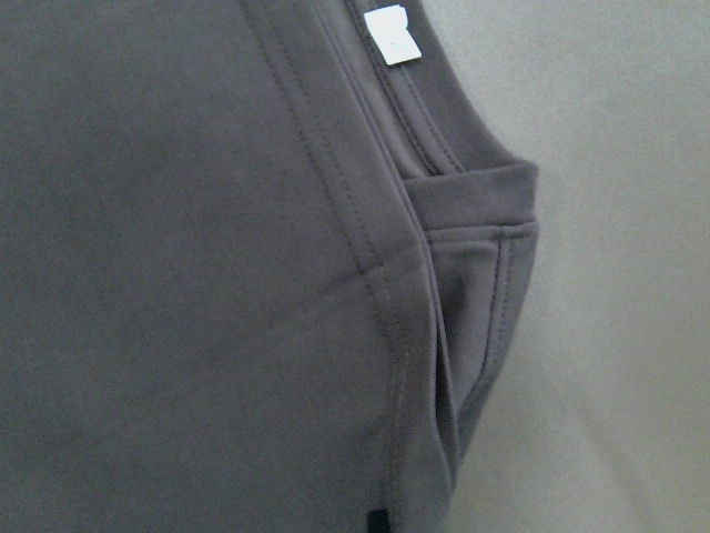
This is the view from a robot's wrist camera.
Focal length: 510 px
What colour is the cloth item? The cloth is dark grey.
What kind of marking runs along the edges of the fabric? Lines of stitching
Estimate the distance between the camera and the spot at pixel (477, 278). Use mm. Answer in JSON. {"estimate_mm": 154}
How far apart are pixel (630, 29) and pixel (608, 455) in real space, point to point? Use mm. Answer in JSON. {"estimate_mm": 137}
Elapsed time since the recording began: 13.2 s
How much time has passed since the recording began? 13.2 seconds
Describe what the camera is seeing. A piece of grey fabric, which looks like a folded garment, lies on a plain, pale surface. It has stitched seams along its edges, and a small white tag shows near the top. The cloth fills the left side of the view, with the bare surface on the right.
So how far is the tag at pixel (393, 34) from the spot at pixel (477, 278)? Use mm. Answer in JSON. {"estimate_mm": 82}
